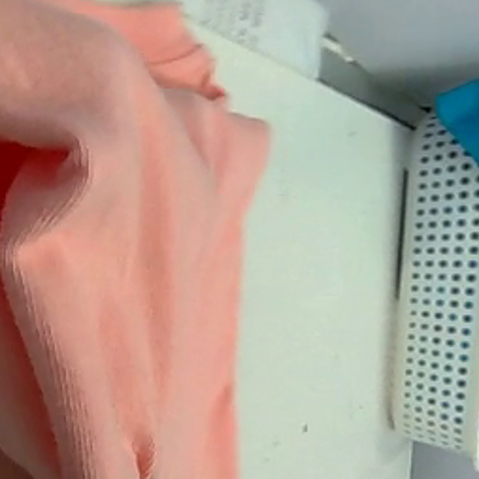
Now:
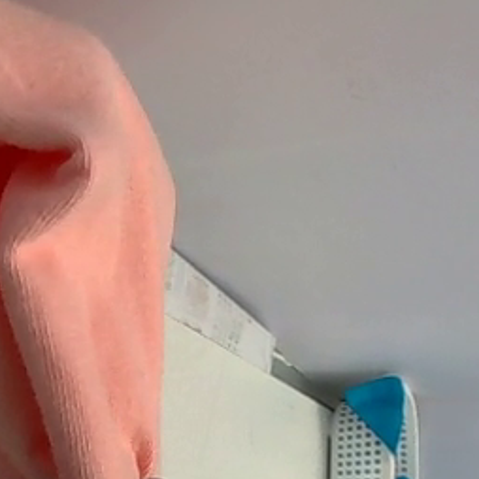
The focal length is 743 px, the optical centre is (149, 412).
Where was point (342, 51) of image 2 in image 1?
out of view
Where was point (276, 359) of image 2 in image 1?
[327, 51]
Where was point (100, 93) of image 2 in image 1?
moved
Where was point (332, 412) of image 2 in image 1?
[413, 131]
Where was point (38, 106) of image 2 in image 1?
moved
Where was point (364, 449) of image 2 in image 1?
[459, 189]
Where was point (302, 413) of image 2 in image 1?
[367, 141]
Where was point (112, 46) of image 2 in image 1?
out of view
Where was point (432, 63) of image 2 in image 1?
out of view
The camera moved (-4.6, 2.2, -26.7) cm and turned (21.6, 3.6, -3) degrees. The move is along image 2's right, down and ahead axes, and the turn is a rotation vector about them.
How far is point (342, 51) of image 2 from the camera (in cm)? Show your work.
Match in image 1: out of view, so can't triangulate
Estimated depth ≈ 30.4 cm
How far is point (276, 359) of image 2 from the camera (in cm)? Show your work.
Match in image 1: (327, 51)
Lens distortion: small
With the camera's turn undone = (327, 51) rotated by (-21.6, -3.6, 3) degrees = (273, 366)
Parallax in y = 366 - 359 = 7 px, too small to triangulate
Estimated depth ≈ 83.5 cm
